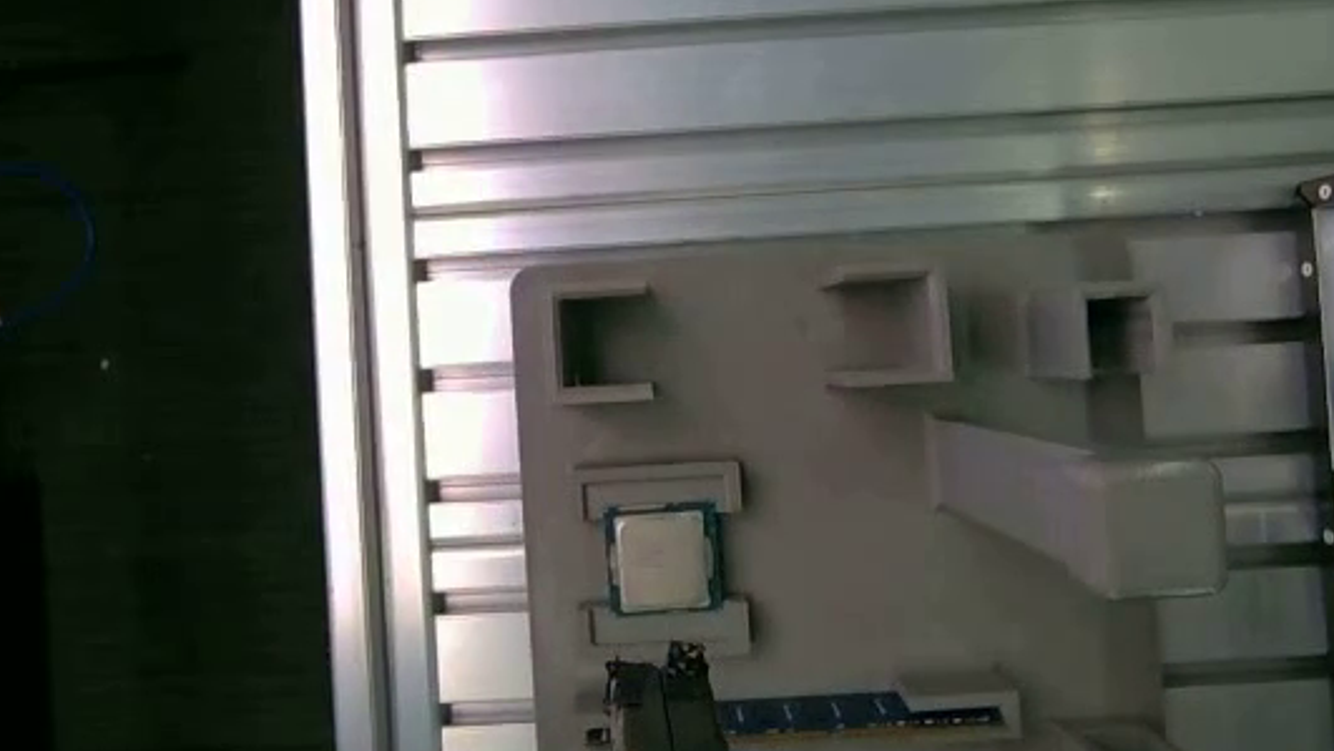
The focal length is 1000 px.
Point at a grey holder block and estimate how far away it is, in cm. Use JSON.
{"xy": [1131, 526], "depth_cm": 20.7}
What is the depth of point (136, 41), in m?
1.25
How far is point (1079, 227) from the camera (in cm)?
35.6
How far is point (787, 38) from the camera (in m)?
0.36
